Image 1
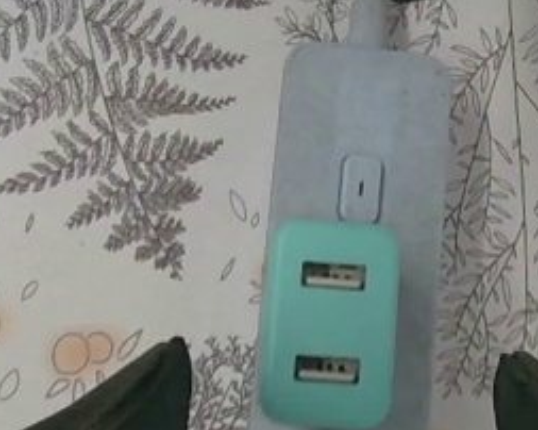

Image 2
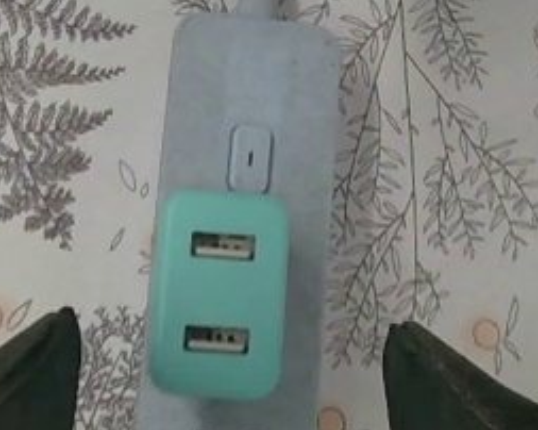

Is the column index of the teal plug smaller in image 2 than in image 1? yes
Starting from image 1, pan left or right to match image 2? right
